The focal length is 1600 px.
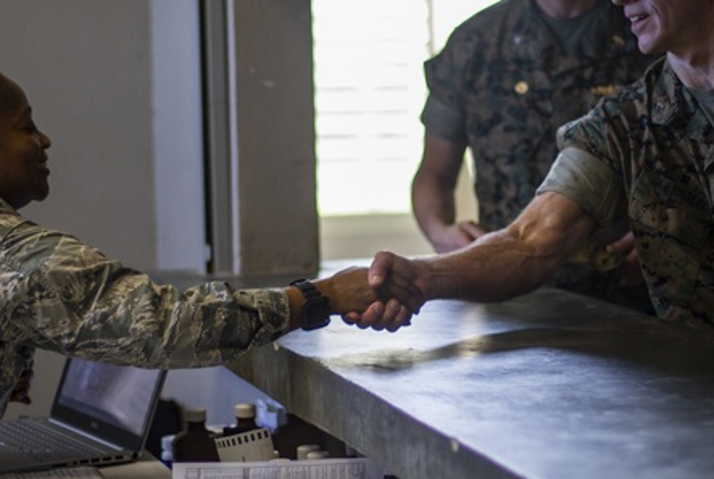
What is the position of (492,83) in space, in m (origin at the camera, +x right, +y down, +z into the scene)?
(0.34, -0.40, 4.06)

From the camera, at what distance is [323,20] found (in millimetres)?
6756

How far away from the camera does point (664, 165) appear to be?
3.01m

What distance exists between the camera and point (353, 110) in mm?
6804

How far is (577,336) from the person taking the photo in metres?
2.73

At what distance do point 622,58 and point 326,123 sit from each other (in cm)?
295

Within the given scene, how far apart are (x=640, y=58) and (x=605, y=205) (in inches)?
40.9

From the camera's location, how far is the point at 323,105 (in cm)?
677

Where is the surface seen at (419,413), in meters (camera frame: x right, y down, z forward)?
(0.08, 0.22, 2.06)

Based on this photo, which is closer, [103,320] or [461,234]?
[103,320]

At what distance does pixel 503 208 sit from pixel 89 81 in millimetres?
1269

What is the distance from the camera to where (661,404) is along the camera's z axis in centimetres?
205

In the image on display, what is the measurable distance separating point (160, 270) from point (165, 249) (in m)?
0.08

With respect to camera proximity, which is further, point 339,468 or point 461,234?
point 461,234

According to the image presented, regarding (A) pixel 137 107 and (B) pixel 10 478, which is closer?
(B) pixel 10 478

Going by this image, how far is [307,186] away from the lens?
414 centimetres

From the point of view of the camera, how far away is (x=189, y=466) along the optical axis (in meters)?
2.42

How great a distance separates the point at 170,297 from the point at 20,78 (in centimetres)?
209

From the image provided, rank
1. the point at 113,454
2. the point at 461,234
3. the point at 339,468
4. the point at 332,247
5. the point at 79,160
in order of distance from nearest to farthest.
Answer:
the point at 339,468 < the point at 113,454 < the point at 461,234 < the point at 79,160 < the point at 332,247

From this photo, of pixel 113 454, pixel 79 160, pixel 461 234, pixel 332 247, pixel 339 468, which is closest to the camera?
pixel 339 468

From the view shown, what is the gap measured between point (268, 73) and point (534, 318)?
1349 mm

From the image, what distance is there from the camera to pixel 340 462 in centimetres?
247

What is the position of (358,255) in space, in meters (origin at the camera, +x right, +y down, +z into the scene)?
(0.01, 0.07, 6.77)
